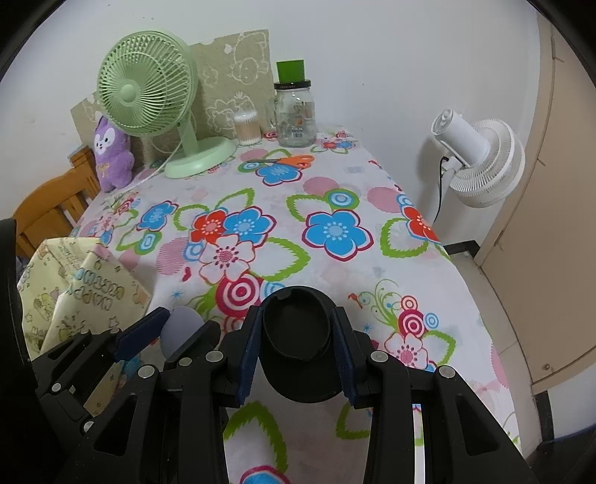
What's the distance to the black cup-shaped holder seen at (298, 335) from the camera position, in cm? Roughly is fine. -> 11 cm
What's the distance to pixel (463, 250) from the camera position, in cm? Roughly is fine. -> 108 cm
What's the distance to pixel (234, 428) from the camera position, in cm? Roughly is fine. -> 14 cm
